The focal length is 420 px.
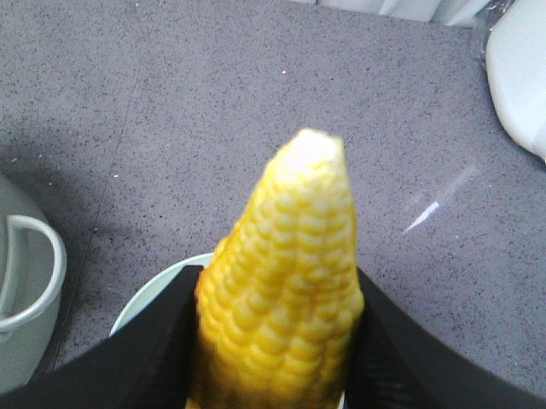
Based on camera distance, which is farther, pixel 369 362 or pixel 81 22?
pixel 81 22

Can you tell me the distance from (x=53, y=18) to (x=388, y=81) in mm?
408

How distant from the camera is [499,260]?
0.436 metres

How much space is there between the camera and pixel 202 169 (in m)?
0.446

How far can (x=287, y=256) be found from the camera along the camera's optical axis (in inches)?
3.29

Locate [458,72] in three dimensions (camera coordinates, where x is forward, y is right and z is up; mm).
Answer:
(533, 234, 150)

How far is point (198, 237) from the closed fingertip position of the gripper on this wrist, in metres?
0.304

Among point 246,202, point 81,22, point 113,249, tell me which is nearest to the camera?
point 113,249

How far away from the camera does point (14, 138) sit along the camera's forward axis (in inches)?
17.30

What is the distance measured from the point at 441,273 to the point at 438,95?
22.0 cm

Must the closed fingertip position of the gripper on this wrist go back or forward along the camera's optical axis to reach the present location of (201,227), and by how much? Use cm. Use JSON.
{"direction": "forward", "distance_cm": 30.0}

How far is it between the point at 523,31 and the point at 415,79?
12.1cm

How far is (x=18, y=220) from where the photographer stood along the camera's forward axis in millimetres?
278

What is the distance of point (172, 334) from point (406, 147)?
17.39 inches

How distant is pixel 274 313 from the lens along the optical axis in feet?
0.285

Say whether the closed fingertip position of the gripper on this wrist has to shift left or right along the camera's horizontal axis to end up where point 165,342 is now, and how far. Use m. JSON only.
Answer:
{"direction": "left", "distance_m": 0.019}

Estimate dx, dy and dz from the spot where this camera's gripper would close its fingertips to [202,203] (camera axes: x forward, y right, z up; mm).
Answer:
(310, -70, 18)

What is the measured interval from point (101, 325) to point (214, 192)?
16.0 cm

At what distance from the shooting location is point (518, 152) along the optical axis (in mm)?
492

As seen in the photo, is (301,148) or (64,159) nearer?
(301,148)

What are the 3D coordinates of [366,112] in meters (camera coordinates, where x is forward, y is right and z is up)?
(0.495, 0.111, 0.092)

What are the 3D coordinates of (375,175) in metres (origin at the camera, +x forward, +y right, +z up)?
(0.463, 0.114, 0.018)

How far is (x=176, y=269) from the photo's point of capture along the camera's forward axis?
37.3cm

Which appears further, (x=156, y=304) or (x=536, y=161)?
(x=536, y=161)

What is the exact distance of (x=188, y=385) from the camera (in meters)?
0.097

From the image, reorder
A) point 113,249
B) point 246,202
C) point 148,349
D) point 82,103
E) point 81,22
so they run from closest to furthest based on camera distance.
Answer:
point 148,349 < point 113,249 < point 246,202 < point 82,103 < point 81,22

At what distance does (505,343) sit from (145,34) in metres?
0.511
